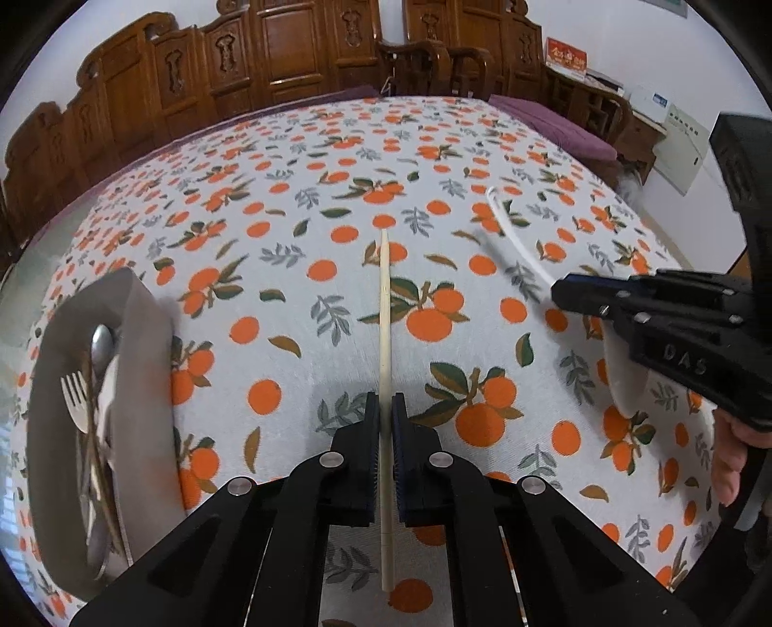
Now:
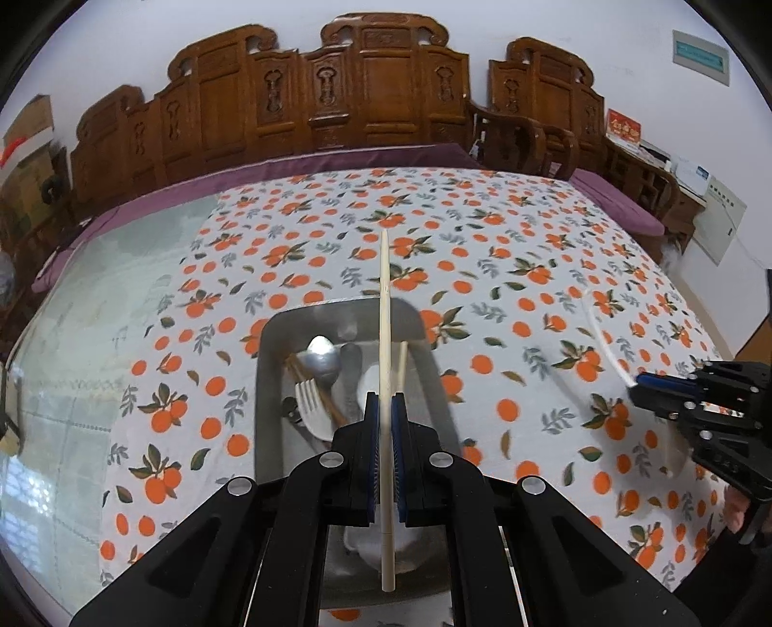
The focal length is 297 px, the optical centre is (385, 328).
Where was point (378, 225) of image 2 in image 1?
[206, 183]
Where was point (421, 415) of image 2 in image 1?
[162, 404]
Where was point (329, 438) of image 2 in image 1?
[88, 431]
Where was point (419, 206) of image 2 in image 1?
[263, 149]
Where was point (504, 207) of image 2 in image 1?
[370, 128]
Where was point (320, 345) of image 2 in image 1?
[97, 334]
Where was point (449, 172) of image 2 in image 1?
[322, 108]
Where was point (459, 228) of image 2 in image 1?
[295, 161]
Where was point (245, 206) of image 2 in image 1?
[114, 196]
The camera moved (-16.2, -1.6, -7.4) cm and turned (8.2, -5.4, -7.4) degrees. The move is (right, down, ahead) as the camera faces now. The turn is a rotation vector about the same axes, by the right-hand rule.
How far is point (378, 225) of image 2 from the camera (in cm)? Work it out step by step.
Same point in image 1: (206, 183)
Lens distortion: too large to triangulate
Depth ≈ 40.7 cm
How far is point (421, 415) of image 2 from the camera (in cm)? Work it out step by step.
Same point in image 1: (162, 404)
Lens distortion: too large to triangulate
Depth ≈ 22.4 cm
